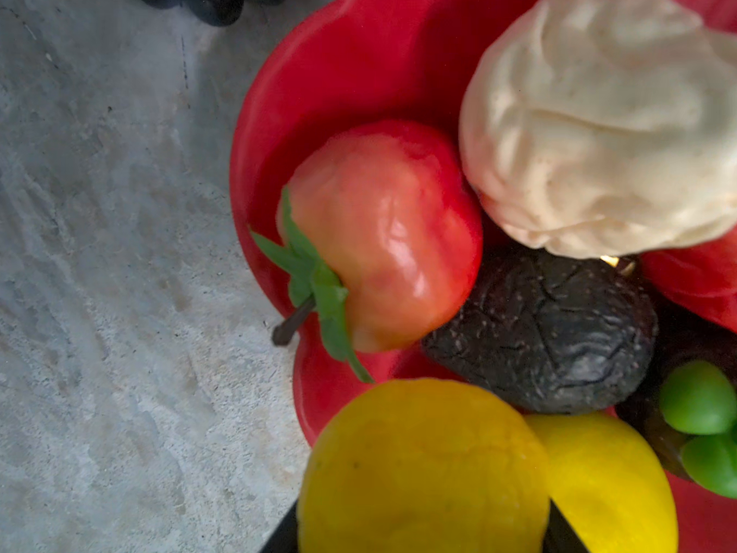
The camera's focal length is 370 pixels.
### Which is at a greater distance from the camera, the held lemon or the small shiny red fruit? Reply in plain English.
The small shiny red fruit sits farther back.

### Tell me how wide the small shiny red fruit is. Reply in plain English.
About 5.5 centimetres across.

